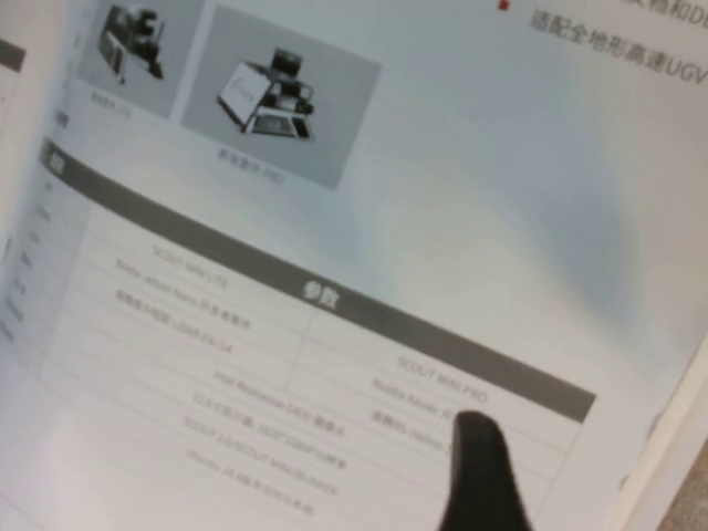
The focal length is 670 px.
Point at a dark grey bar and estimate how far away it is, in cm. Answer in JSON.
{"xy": [444, 345], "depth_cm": 16.7}
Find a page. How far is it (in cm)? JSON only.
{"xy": [328, 226], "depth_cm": 17.0}
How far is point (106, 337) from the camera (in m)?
0.194
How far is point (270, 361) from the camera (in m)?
0.177
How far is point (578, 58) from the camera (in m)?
0.153
